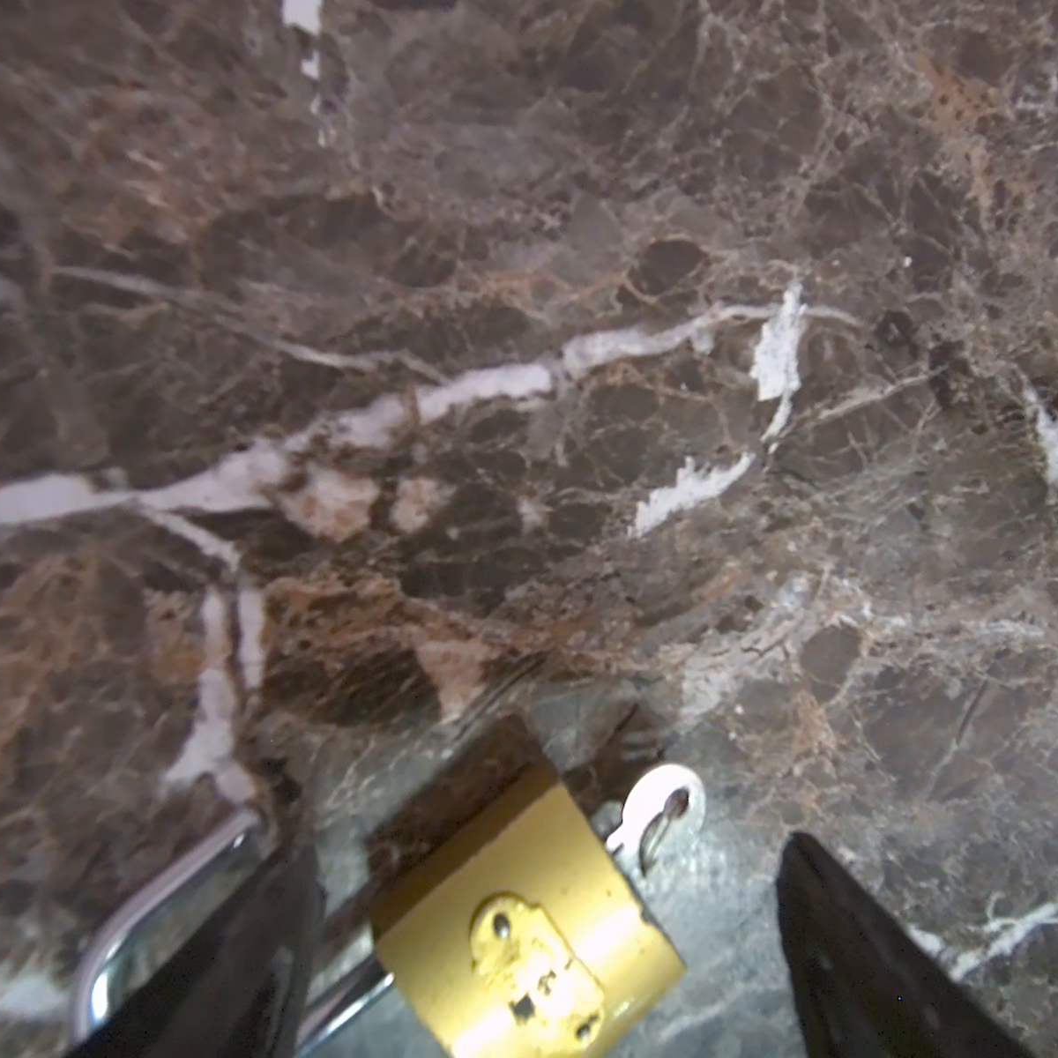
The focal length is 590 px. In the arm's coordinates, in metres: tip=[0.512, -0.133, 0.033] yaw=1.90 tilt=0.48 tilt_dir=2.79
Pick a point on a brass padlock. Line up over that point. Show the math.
Brass padlock: pixel (526, 927)
Spot straight below the gripper: (527, 846)
Gap right in the picture ≈ -0.001 m
Gap up in the picture ≈ -0.012 m
Picture right, in the arm's axes = (cos(yaw), sin(yaw)) = (cos(1.90), sin(1.90)) = (-0.323, 0.946)
Picture up, in the arm's axes = (-sin(yaw), cos(yaw)) = (-0.946, -0.323)
Move = gap right × picture right + gap up × picture up = -0.001 × (-0.323, 0.946) + (-0.012) × (-0.946, -0.323) = (0.012, 0.003) m
New position = tip + move = (0.512, -0.133) + (0.012, 0.003) = (0.524, -0.130) m
Distance to move = √(0.012² + 0.003²) = 0.012 m
Lined up before moving (within 0.02 m)? 0.012 < 0.02, so yes
